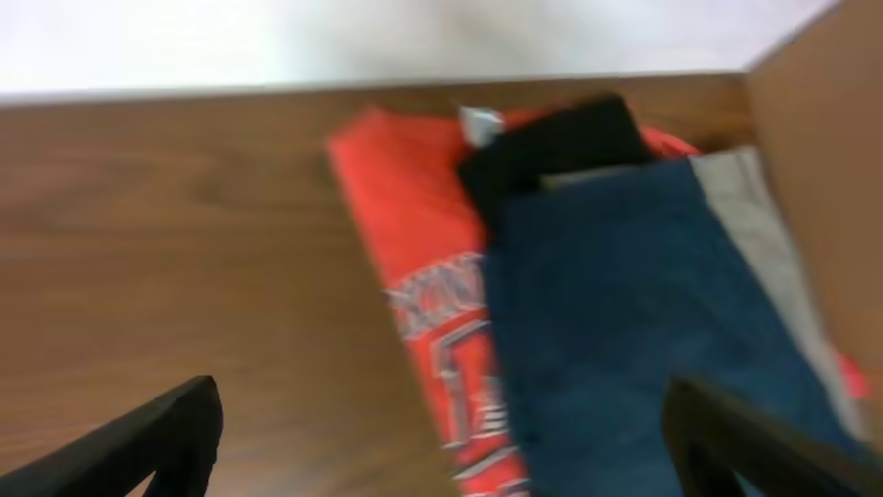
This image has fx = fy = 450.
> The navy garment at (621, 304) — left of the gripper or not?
Nope
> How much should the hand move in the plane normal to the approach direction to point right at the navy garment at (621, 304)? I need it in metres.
Right by 0.146m and down by 0.120m
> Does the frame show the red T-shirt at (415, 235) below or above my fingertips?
Above
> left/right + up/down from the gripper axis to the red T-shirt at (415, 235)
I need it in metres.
Left by 0.020m and down by 0.077m
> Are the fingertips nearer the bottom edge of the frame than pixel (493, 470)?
Nope
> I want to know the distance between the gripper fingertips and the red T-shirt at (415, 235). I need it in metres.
0.286m
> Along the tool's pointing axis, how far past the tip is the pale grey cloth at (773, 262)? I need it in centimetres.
27.8cm
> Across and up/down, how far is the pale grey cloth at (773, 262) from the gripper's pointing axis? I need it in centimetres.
Right by 29.2cm and down by 10.3cm
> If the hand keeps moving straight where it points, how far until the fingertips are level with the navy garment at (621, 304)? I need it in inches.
9.3in
